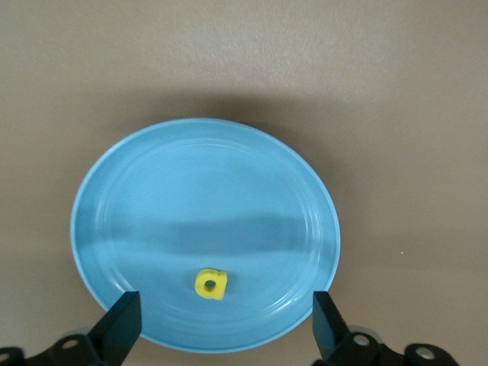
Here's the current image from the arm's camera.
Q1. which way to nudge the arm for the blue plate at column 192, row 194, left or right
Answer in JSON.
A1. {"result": "left"}

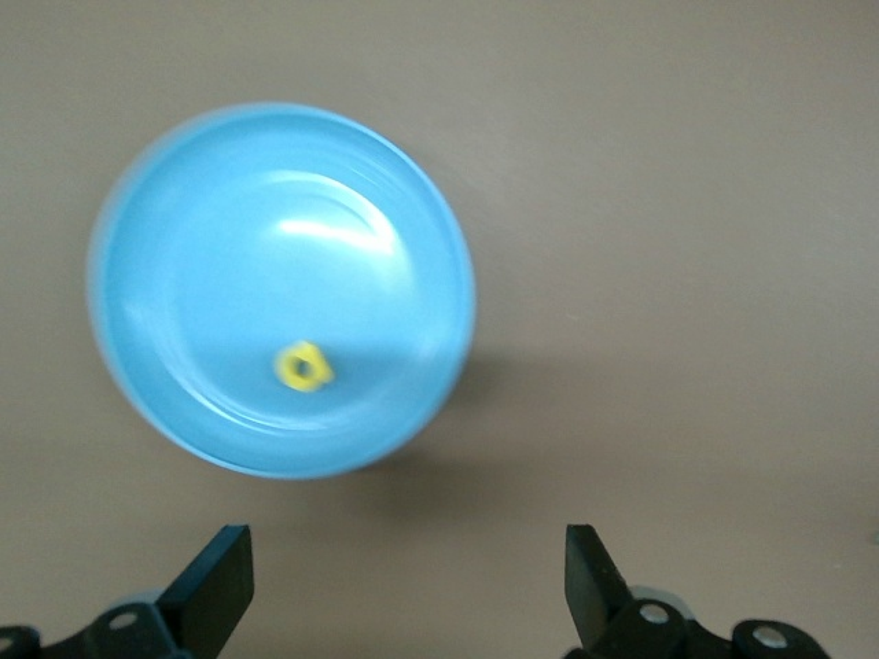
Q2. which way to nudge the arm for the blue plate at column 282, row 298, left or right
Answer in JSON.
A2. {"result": "left"}

